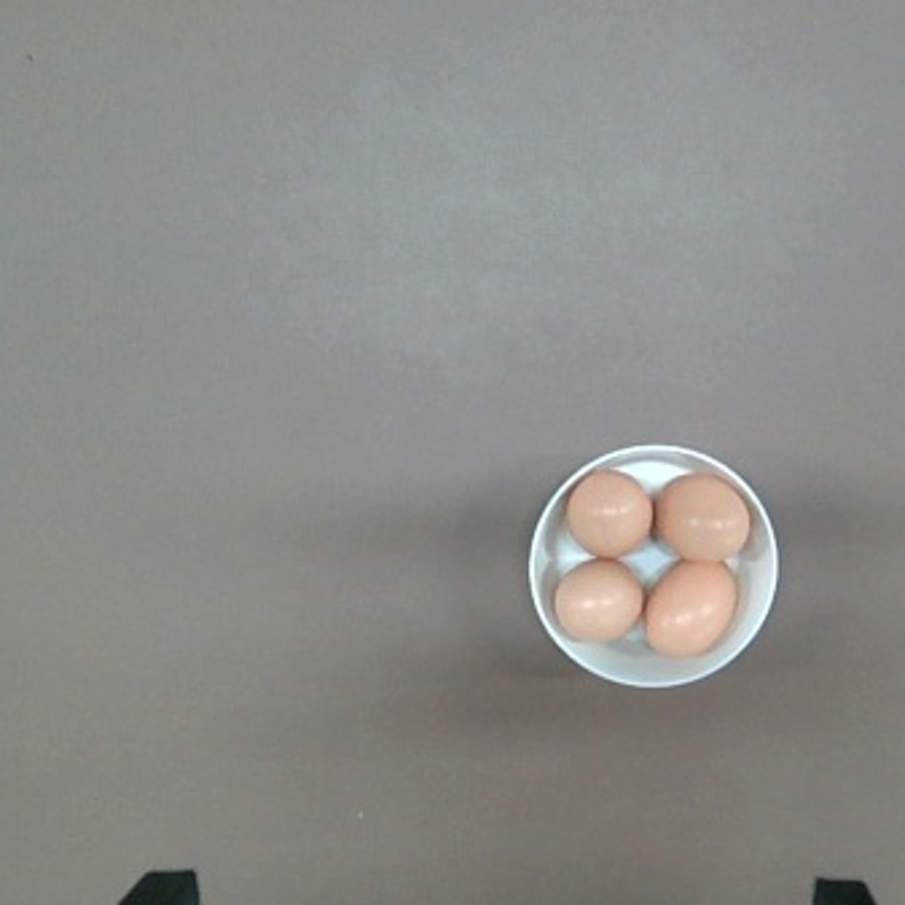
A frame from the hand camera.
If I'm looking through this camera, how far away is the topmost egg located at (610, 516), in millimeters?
491 millimeters
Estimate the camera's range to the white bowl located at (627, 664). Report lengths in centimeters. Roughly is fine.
52 centimeters
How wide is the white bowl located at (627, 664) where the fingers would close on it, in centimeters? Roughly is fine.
12 centimeters
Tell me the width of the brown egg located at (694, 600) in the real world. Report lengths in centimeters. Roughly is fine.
4 centimeters
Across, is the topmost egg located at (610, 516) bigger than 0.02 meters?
yes
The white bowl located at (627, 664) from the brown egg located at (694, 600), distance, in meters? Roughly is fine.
0.05 meters
